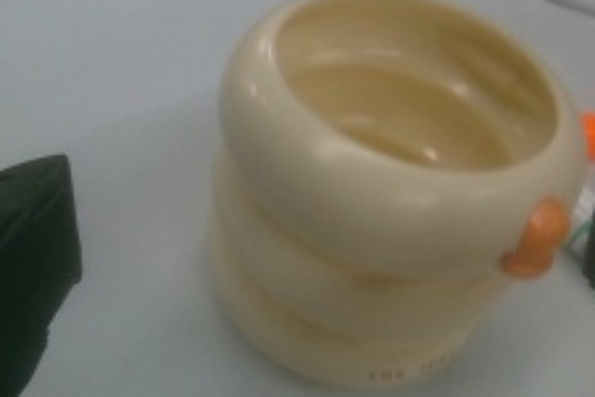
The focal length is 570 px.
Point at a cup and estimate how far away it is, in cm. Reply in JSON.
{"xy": [390, 182], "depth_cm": 12.6}
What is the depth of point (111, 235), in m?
0.219
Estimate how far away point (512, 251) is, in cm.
13.1
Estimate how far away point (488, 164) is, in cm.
18.5
